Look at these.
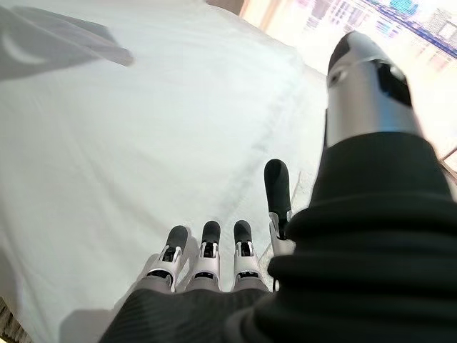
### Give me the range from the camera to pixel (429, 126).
2.39 m.

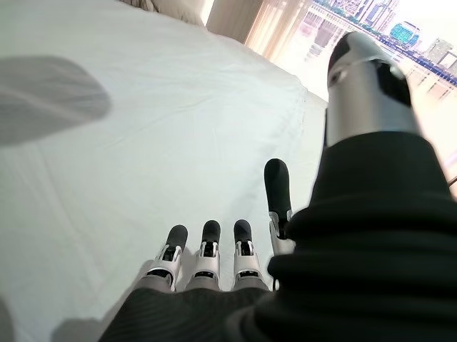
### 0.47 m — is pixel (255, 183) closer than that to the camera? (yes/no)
Yes.

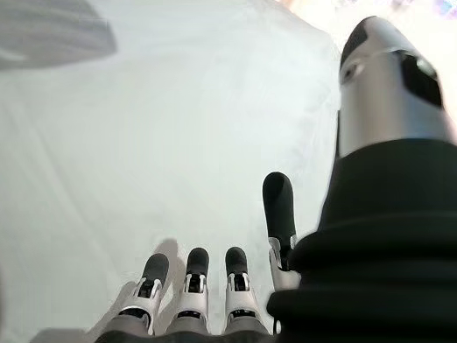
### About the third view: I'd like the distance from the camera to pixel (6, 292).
0.14 m.

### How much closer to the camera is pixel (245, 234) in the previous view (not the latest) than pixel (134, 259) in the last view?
0.06 m.

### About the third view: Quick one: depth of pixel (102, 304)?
0.15 m.

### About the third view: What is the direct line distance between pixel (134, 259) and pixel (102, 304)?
0.03 m.

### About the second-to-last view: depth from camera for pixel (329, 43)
2.05 m.

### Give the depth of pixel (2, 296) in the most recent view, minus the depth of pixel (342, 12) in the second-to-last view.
-1.68 m.

